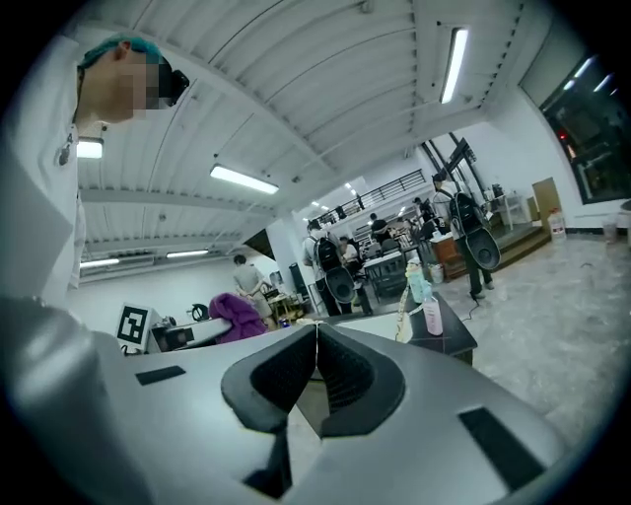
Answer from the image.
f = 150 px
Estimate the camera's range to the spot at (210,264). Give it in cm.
429

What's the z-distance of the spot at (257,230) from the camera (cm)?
414

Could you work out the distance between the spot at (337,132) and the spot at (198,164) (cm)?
205

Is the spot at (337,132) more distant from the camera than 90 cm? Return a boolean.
True

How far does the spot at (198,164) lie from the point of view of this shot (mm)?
1503

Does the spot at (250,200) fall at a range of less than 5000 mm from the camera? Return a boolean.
True

